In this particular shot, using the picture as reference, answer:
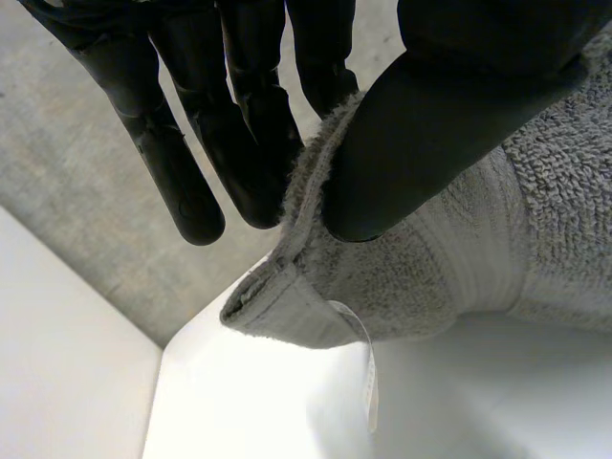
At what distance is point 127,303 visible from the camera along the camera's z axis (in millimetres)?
676

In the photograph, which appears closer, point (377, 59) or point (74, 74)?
point (74, 74)

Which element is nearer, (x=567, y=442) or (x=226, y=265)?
(x=567, y=442)

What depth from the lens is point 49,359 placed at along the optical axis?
445mm

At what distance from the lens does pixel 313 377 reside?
1.102 feet

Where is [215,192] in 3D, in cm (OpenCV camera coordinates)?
(-16.5, -7.2, 67.9)

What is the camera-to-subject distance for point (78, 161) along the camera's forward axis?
0.61 metres

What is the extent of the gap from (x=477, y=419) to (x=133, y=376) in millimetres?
502

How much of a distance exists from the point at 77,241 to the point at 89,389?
0.28 metres

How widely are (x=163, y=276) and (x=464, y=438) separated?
1.943 feet

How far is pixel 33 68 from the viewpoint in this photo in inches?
22.48

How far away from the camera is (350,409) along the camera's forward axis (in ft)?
0.91

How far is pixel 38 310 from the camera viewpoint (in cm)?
49.2

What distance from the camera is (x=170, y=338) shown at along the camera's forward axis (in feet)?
2.31

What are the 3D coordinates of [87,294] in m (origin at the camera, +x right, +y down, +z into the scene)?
(-0.364, 0.102, 0.618)

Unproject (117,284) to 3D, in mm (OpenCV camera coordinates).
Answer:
(-338, 92, 666)

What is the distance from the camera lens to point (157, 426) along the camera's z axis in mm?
471

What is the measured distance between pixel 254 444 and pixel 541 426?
0.23m

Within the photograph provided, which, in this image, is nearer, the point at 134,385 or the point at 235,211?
the point at 134,385

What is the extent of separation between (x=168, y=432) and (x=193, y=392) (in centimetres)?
5.1

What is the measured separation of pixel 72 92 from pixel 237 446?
57.9cm

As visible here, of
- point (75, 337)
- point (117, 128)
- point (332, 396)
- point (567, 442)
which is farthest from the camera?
point (117, 128)

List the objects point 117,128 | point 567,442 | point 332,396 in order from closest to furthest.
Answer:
point 567,442 → point 332,396 → point 117,128
